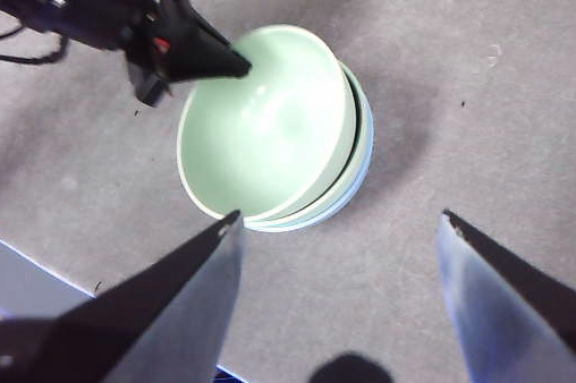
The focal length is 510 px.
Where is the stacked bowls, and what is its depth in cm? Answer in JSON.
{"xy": [272, 128], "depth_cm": 40.1}
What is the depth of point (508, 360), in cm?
9.3
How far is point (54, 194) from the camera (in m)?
0.46
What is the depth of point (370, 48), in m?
0.46
